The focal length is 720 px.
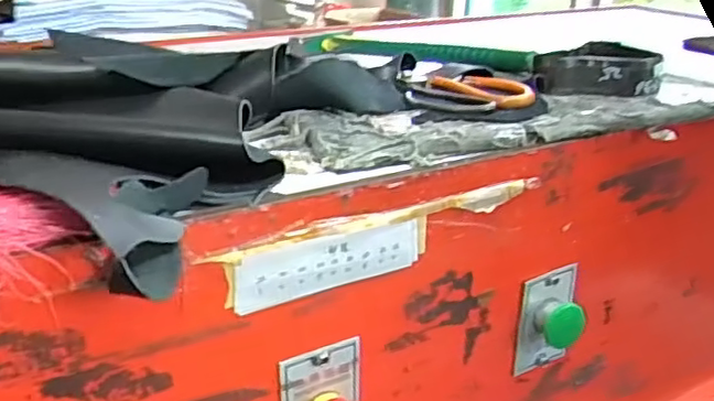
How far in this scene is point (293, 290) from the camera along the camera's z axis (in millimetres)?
439

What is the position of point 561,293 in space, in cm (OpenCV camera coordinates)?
(16.1, 7.3, 56.3)

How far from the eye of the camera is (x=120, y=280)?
0.342 metres

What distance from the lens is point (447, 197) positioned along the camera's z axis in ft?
1.560

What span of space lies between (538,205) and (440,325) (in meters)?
0.111

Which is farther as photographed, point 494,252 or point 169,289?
point 494,252

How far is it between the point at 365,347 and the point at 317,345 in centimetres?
4.0

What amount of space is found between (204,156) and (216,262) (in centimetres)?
9.4

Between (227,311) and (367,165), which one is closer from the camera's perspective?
(227,311)

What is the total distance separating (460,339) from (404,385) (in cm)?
5.5

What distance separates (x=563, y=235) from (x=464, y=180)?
0.116m

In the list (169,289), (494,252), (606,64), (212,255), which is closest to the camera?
(169,289)

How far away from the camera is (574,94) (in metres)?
0.586

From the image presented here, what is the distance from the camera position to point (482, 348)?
549 millimetres

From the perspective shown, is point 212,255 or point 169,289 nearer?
point 169,289

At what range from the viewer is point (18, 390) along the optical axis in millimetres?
370

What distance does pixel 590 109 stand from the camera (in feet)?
1.765

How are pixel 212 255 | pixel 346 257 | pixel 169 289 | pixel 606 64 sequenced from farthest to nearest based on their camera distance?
pixel 606 64, pixel 346 257, pixel 212 255, pixel 169 289

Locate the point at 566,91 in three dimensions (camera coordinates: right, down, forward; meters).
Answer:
(0.175, -0.090, 0.597)

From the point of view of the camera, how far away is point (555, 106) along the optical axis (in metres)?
0.548

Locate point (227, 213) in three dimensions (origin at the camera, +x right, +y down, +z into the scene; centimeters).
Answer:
(-7.2, 0.7, 39.8)

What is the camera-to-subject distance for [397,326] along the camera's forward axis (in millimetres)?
501

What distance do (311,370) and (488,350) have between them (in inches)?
6.06
